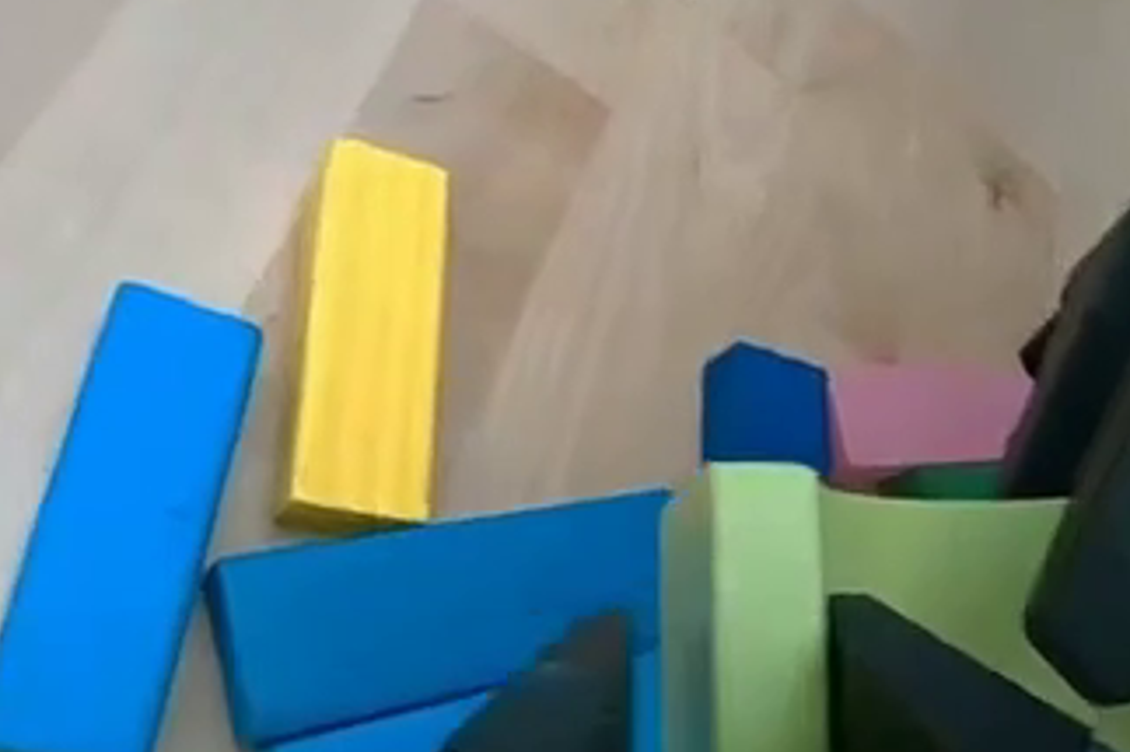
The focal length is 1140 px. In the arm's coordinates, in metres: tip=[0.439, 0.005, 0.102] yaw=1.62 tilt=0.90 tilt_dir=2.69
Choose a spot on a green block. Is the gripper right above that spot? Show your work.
Green block: pixel (760, 631)
Spot straight below the gripper: (712, 669)
Error right in the picture: about -0.002 m
Error up in the picture: about 0.001 m
Picture right, in the arm's axes = (cos(yaw), sin(yaw)) = (cos(1.62), sin(1.62)) = (-0.049, 0.999)
Picture up, in the arm's axes = (-sin(yaw), cos(yaw)) = (-0.999, -0.049)
Move = error right * picture right + error up * picture up = -0.002 * (-0.049, 0.999) + 0.001 * (-0.999, -0.049) = (-0.001, -0.002) m
Goal = tip + move = (0.439, 0.005) + (-0.001, -0.002) = (0.438, 0.003) m
Length of the move = sqrt((-0.001)^2 + (-0.002)^2) = 0.002 m
Lined up (within 0.02 m)? 0.002 < 0.02, so yes
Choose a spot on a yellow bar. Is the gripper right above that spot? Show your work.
Yellow bar: pixel (369, 330)
Spot straight below the gripper: (712, 669)
Error right in the picture: about -0.011 m
Error up in the picture: about 0.078 m
Picture right, in the arm's axes = (cos(yaw), sin(yaw)) = (cos(1.62), sin(1.62)) = (-0.049, 0.999)
Picture up, in the arm's axes = (-sin(yaw), cos(yaw)) = (-0.999, -0.049)
Move = error right * picture right + error up * picture up = -0.011 * (-0.049, 0.999) + 0.078 * (-0.999, -0.049) = (-0.077, -0.015) m
Goal = tip + move = (0.439, 0.005) + (-0.077, -0.015) = (0.362, -0.010) m
Length of the move = sqrt((-0.077)^2 + (-0.015)^2) = 0.078 m
Lined up (within 0.02 m)? 0.078 >= 0.02, so no
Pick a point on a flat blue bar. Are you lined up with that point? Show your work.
Flat blue bar: pixel (113, 571)
Spot straight below the gripper: (712, 669)
Error right in the picture: about -0.046 m
Error up in the picture: about 0.027 m
Picture right, in the arm's axes = (cos(yaw), sin(yaw)) = (cos(1.62), sin(1.62)) = (-0.049, 0.999)
Picture up, in the arm's axes = (-sin(yaw), cos(yaw)) = (-0.999, -0.049)
Move = error right * picture right + error up * picture up = -0.046 * (-0.049, 0.999) + 0.027 * (-0.999, -0.049) = (-0.025, -0.047) m
Goal = tip + move = (0.439, 0.005) + (-0.025, -0.047) = (0.414, -0.042) m
Length of the move = sqrt((-0.025)^2 + (-0.047)^2) = 0.053 m
Lined up (within 0.02 m)? 0.053 >= 0.02, so no
